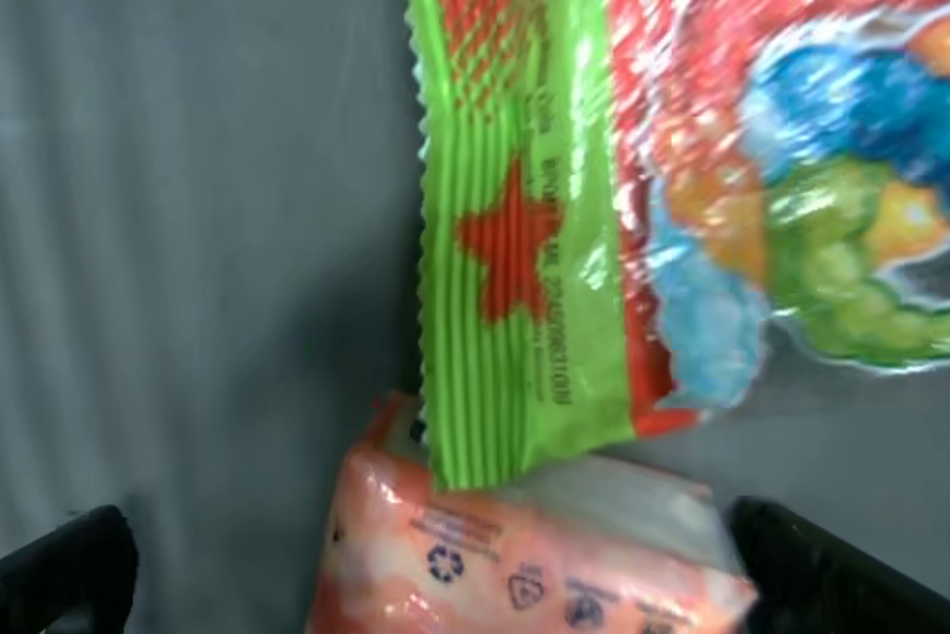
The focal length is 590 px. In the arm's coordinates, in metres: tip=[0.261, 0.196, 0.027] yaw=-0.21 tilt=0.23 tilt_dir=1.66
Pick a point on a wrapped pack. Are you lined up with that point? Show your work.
Wrapped pack: at (530, 565)
Going straight down, the gripper lands at: (434, 538)
Gap right in the image ~ 0.013 m
Gap up in the image ~ 0.010 m (as if seen from straight overhead; perspective puts the point's pixel below the landing spot)
Image right, in the arm's axes = (cos(yaw), sin(yaw)) = (cos(-0.21), sin(-0.21)) = (0.978, -0.208)
Image up, in the arm's axes = (-sin(yaw), cos(yaw)) = (0.208, 0.978)
Move = gap right * image right + gap up * image up = 0.013 * (0.978, -0.208) + 0.010 * (0.208, 0.978) = (0.015, 0.007) m
Target = tip + move = (0.261, 0.196) + (0.015, 0.007) = (0.276, 0.203) m
Length of the move = sqrt(0.015**2 + 0.007**2) = 0.017 m
Lined up (within 0.02 m)? 0.017 < 0.02, so yes
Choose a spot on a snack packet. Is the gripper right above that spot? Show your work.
Snack packet: at (514, 237)
Going straight down, the gripper lands at: (434, 538)
Gap right in the image ~ 0.010 m
Gap up in the image ~ 0.049 m
Image right, in the arm's axes = (cos(yaw), sin(yaw)) = (cos(-0.21), sin(-0.21)) = (0.978, -0.208)
Image up, in the arm's axes = (-sin(yaw), cos(yaw)) = (0.208, 0.978)
Move = gap right * image right + gap up * image up = 0.010 * (0.978, -0.208) + 0.049 * (0.208, 0.978) = (0.020, 0.046) m
Target = tip + move = (0.261, 0.196) + (0.020, 0.046) = (0.281, 0.242) m
Length of the move = sqrt(0.020**2 + 0.046**2) = 0.050 m
Lined up (within 0.02 m)? 0.050 >= 0.02, so no
